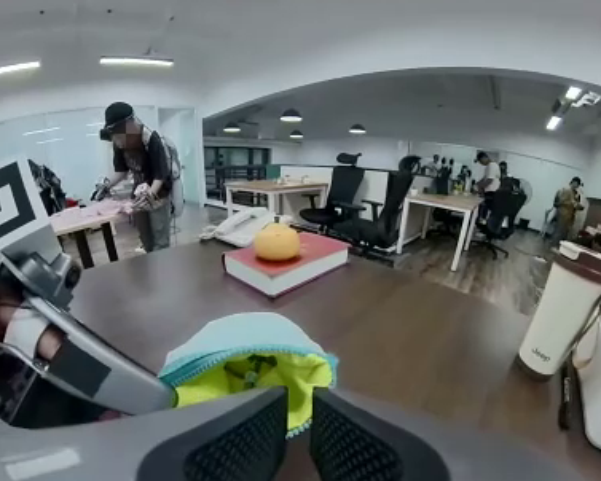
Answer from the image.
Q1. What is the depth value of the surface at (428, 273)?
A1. Estimated at 245.2 cm.

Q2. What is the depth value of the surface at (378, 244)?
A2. Estimated at 218.2 cm.

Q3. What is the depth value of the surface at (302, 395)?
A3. Estimated at 13.3 cm.

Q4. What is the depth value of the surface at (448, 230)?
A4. Estimated at 372.3 cm.

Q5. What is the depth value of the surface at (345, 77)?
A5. Estimated at 284.8 cm.

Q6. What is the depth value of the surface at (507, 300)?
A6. Estimated at 188.8 cm.

